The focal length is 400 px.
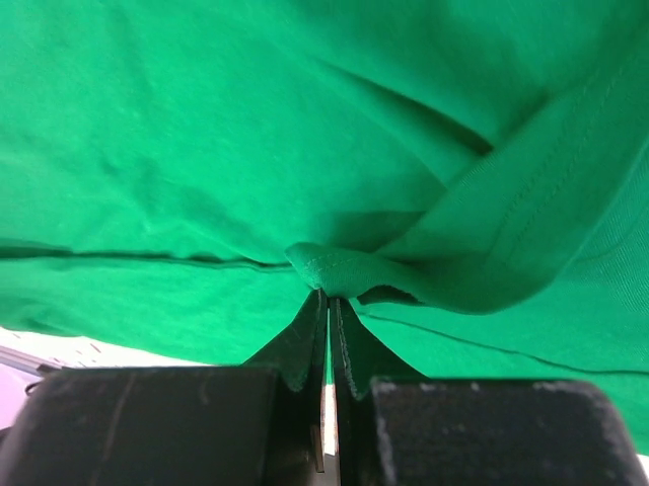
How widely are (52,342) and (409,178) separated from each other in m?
0.55

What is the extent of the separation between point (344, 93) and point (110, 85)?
0.11 meters

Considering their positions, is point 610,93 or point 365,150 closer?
point 610,93

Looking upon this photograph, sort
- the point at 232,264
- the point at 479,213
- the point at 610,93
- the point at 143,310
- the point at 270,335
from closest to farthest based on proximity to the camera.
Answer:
the point at 610,93, the point at 479,213, the point at 232,264, the point at 270,335, the point at 143,310

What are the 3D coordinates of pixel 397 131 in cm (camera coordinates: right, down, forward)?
(2.2, -4.1, 13.9)

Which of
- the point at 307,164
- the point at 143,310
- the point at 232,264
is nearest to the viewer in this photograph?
the point at 307,164

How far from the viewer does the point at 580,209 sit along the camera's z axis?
0.13 meters

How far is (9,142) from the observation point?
0.772 ft

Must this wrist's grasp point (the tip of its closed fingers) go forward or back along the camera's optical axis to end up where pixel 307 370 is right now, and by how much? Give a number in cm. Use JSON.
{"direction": "back", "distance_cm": 7.4}

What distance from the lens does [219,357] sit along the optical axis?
33.1cm

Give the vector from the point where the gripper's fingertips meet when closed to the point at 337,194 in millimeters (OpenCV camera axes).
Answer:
(3, -41, 21)

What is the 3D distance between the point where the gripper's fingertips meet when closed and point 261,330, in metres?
0.14

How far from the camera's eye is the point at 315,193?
174mm

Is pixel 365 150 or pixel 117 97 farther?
pixel 117 97

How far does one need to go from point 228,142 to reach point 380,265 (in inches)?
3.34

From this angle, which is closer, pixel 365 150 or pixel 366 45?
pixel 366 45

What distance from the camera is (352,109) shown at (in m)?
0.14

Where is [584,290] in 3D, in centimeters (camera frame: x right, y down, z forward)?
(9.6, 1.5, 15.0)

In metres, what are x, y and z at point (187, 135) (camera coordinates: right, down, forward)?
(-0.066, -0.052, 0.180)

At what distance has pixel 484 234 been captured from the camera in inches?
5.81

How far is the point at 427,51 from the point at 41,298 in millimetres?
397

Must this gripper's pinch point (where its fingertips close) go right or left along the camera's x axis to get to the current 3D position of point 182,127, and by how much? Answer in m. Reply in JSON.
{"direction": "left", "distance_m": 0.066}

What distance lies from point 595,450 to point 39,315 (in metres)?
0.47

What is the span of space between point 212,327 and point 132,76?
183 millimetres

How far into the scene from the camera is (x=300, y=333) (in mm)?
98

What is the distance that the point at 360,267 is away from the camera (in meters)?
0.15

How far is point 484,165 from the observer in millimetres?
133
